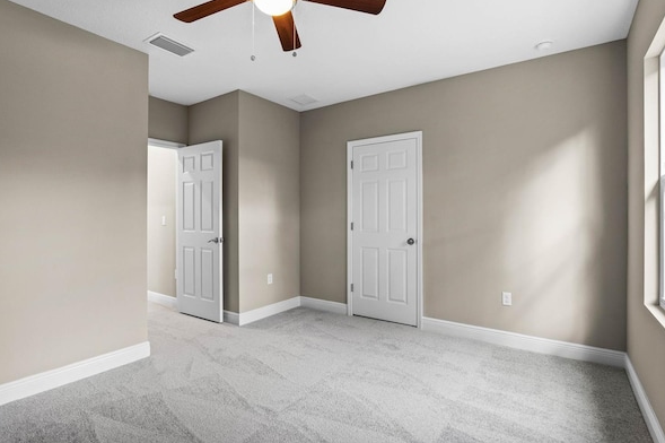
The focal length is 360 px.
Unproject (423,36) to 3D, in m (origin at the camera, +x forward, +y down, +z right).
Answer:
(2.77, -1.43, 0.71)

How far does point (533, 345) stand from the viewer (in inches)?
124

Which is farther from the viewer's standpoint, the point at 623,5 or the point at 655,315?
the point at 623,5

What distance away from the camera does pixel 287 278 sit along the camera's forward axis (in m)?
4.63

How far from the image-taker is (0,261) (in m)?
2.36

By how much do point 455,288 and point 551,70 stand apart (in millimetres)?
2139

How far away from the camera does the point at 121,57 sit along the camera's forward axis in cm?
296

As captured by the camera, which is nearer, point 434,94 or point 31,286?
point 31,286

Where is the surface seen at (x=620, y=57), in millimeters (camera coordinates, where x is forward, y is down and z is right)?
(2758, -1287, 2256)

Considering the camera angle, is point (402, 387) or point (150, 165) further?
point (150, 165)

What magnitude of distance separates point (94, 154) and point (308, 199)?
2.46 metres

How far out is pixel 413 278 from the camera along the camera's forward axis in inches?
152

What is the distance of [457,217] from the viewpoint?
3.56 meters

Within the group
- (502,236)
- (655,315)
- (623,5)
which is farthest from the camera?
(502,236)

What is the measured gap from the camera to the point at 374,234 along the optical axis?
415 cm

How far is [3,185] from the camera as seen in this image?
7.76 feet

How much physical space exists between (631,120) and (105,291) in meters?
4.15

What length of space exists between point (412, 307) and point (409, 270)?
1.30ft

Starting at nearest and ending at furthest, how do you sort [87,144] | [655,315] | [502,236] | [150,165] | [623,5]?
[655,315] < [623,5] < [87,144] < [502,236] < [150,165]

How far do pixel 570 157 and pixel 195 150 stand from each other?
3.81m

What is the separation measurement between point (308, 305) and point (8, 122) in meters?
3.41

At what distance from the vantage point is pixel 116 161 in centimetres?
295

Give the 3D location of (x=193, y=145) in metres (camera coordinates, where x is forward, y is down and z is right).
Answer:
(4.37, -0.92, -1.66)
